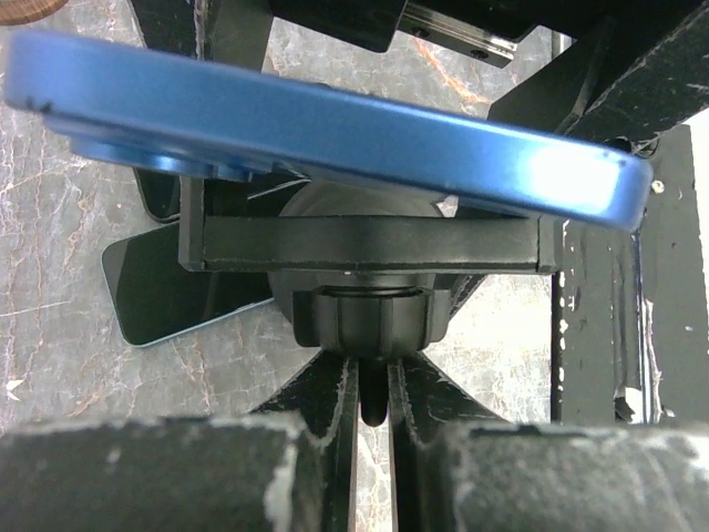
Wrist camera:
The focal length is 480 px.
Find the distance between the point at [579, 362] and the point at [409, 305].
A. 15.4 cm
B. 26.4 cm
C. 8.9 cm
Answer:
B. 26.4 cm
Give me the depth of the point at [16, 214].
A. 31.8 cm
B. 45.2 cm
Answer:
A. 31.8 cm
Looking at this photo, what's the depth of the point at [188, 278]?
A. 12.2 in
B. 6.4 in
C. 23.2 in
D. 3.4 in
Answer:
A. 12.2 in
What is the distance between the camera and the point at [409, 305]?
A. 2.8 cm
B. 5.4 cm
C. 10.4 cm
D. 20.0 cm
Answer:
C. 10.4 cm
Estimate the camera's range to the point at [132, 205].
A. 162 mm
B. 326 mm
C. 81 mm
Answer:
B. 326 mm
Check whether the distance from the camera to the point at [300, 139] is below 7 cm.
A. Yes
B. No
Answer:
A. Yes
